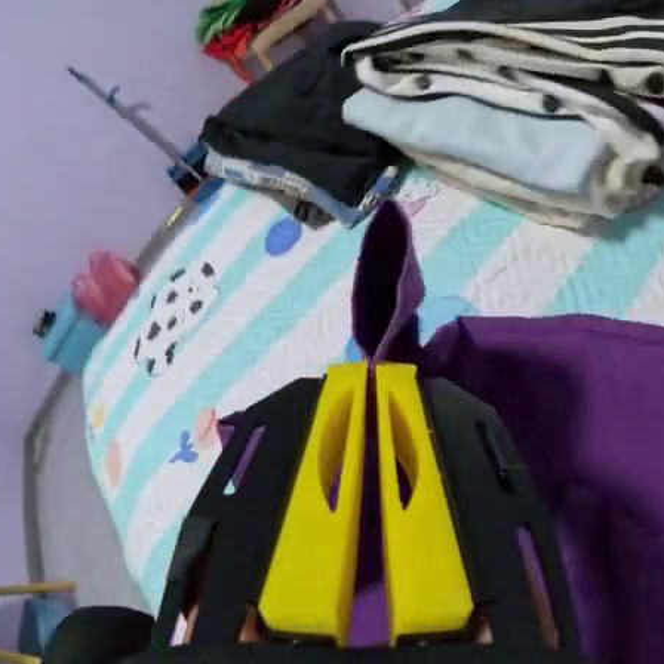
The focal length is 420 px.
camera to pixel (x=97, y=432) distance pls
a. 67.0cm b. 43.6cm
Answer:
a
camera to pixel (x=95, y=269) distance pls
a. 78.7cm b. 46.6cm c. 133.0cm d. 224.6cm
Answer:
d
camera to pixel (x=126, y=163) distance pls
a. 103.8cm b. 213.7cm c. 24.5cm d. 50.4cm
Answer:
b
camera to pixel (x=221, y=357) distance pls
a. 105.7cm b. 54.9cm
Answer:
b
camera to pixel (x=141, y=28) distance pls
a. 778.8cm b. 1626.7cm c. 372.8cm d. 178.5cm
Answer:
d
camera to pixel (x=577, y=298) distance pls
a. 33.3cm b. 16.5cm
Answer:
a
